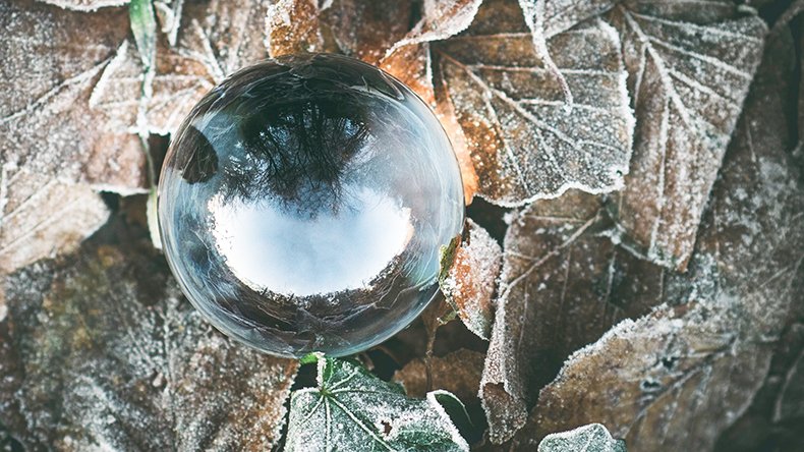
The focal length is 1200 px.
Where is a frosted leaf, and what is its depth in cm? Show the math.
Position in the image: (556, 300)
Endpoints: (491, 439), (600, 201)
Apparent size = √((600 - 491)² + (439 - 201)²) = 262 px
Real size ≈ 7.8 cm
Distance = focal length · real size / apparent size = 1200 · 7.8 / 262 = 35.7 cm
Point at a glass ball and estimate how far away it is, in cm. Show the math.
Position in the image: (310, 204)
Endpoints: (222, 329), (399, 81)
Apparent size = √((399 - 222)² + (329 - 81)²) = 305 px
Real size ≈ 7.6 cm
Distance = focal length · real size / apparent size = 1200 · 7.6 / 305 = 29.9 cm
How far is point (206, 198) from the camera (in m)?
0.30
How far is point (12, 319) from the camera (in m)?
0.37
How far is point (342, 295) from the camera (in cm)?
29.9
